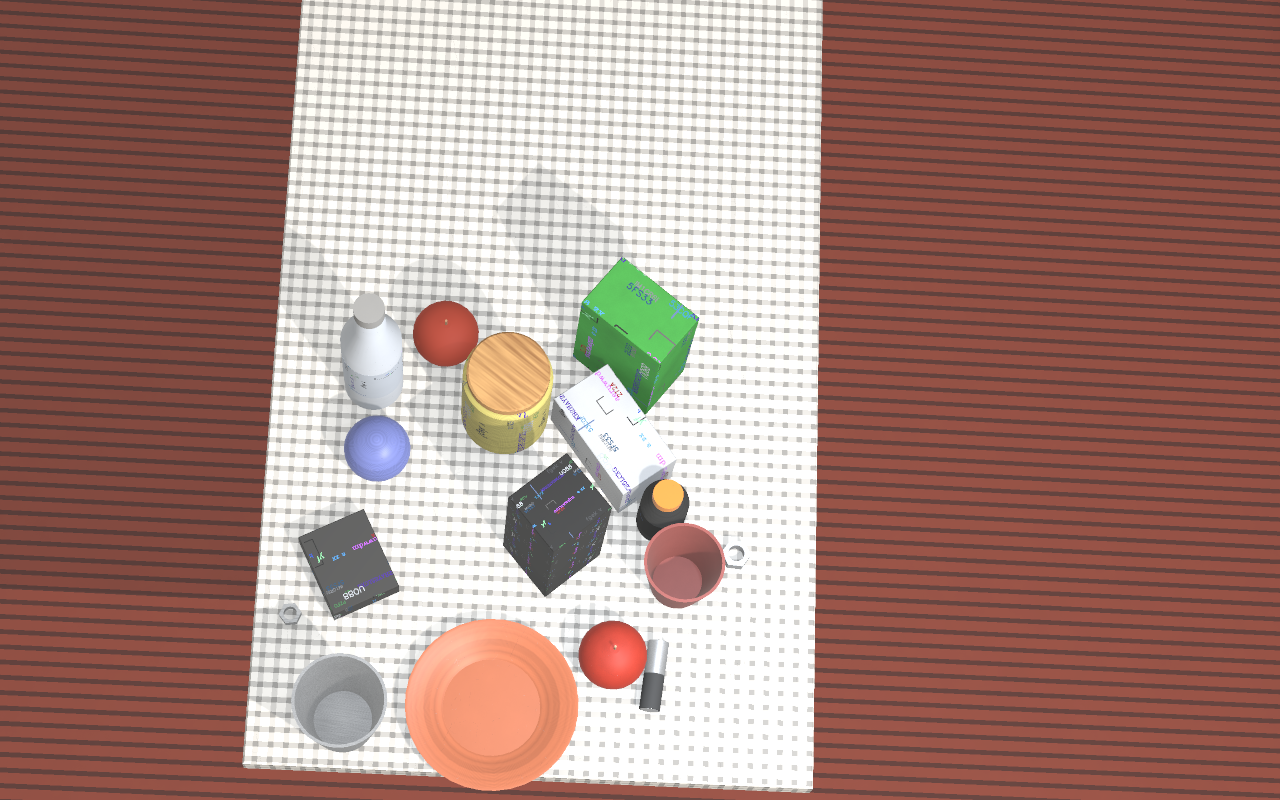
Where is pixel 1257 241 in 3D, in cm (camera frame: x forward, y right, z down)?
(353.1, 84.2, -21.6)

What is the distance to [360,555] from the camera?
2.573m

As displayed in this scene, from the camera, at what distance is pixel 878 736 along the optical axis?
3289 millimetres

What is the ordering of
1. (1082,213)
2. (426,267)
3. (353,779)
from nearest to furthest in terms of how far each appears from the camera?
(426,267), (353,779), (1082,213)

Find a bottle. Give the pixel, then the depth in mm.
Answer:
(372, 355), 2500 mm

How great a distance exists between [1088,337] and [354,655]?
1374mm

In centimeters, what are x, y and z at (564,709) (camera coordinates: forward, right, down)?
(255.6, -7.5, 30.5)

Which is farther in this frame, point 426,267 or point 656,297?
point 426,267

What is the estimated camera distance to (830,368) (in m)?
3.430

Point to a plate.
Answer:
[491,704]

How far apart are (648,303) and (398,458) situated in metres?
0.297

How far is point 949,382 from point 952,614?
0.314m

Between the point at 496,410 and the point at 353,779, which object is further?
the point at 353,779

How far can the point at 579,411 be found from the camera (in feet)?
8.489

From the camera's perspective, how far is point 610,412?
2590 mm

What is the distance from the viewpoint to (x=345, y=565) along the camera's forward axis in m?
2.569

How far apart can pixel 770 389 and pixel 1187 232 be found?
1.060 meters

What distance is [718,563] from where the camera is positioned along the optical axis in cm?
255.7

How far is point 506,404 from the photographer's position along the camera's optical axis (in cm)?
250.9
